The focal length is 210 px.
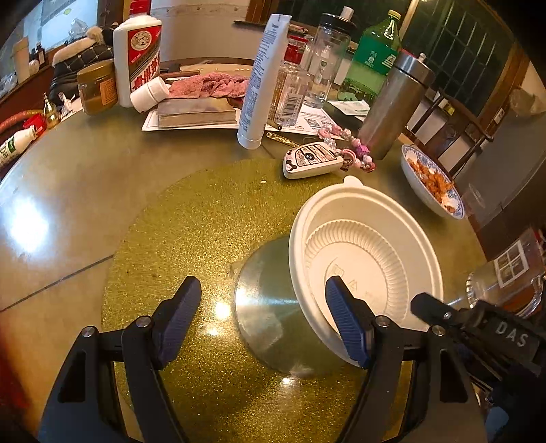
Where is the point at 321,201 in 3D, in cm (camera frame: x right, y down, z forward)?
(4.4, -1.7, 15.3)

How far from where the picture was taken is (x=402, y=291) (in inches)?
6.41

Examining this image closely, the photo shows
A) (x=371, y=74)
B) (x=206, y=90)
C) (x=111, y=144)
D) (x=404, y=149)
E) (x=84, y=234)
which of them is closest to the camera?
(x=84, y=234)

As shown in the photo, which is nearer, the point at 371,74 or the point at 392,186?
the point at 392,186

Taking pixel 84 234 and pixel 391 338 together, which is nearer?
pixel 391 338

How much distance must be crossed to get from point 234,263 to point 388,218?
0.147 meters

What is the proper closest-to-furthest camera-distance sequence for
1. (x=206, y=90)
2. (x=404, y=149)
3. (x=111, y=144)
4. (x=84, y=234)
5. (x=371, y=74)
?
(x=84, y=234) < (x=111, y=144) < (x=206, y=90) < (x=404, y=149) < (x=371, y=74)

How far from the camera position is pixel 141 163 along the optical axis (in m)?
0.222

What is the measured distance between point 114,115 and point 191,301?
1.185 feet

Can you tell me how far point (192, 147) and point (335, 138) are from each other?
21.8 cm

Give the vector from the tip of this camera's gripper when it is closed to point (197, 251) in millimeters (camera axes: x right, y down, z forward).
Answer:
(-53, -12, 34)

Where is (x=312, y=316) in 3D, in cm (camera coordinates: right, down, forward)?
(2.6, 4.9, 10.1)

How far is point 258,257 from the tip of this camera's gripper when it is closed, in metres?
0.041

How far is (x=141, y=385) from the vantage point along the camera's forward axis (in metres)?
0.042

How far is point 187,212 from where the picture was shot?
7.14 inches

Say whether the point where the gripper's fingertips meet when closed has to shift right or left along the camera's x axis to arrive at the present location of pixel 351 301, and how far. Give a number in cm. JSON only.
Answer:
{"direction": "right", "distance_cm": 4.2}

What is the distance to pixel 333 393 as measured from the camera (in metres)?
0.121

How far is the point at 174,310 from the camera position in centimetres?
8.2

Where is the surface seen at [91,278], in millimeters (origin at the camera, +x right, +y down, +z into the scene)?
(-160, 52, 144)

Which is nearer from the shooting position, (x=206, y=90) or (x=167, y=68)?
(x=206, y=90)

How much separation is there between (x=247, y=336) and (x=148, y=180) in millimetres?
192

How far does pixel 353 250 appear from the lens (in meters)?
0.189

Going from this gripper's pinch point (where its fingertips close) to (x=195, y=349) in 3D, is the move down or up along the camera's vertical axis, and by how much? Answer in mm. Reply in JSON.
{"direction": "down", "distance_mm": 54}

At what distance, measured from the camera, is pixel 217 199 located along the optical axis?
196mm

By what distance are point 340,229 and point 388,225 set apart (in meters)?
0.050

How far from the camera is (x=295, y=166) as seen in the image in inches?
8.69

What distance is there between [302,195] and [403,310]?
0.158 metres
